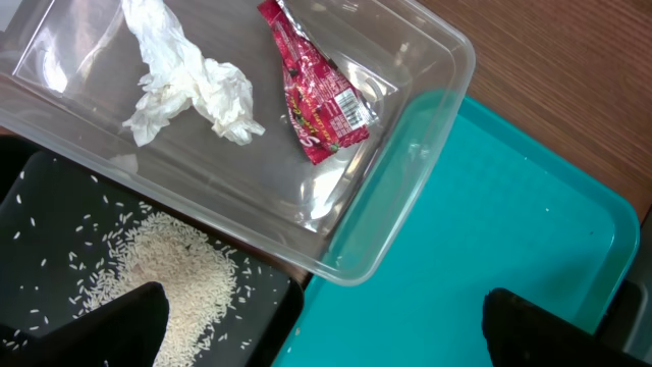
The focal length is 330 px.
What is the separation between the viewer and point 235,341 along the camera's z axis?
311 mm

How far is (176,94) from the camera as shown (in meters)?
0.244

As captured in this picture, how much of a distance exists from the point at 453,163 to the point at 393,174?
0.300ft

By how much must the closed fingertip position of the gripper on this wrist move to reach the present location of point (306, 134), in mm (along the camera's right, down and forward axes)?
(-17, -77, 188)

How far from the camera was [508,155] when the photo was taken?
1.130 ft

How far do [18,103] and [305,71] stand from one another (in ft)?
0.753

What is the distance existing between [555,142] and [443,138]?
217mm

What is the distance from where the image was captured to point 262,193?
308 millimetres

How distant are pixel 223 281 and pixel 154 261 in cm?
6.4

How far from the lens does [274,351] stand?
31.6cm

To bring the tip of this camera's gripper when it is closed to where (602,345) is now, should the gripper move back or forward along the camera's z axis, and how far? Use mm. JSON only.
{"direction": "back", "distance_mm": 32}

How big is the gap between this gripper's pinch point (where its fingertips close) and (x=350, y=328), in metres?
0.258

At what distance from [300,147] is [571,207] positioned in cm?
30.2

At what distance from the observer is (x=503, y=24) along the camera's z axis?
1.111 feet

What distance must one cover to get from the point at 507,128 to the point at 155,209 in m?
0.348

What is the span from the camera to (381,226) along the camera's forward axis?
8.94 inches

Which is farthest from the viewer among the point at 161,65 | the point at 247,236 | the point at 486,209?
the point at 486,209

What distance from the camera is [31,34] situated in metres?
0.269

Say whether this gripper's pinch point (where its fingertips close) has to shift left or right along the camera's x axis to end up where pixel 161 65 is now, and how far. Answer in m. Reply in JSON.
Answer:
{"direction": "left", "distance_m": 0.114}

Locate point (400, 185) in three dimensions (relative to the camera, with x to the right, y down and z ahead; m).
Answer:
(0.052, 0.000, 0.233)

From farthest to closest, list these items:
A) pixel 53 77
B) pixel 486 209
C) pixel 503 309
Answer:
pixel 486 209
pixel 53 77
pixel 503 309

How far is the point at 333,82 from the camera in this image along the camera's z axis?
0.918 feet

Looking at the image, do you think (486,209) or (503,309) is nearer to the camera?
(503,309)

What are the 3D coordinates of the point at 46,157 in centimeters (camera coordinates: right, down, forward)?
(-23.9, -2.3, 27.9)

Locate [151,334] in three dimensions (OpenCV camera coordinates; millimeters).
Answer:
(-46, 40, 87)

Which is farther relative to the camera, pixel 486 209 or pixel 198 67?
pixel 486 209

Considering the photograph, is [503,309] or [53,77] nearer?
[503,309]
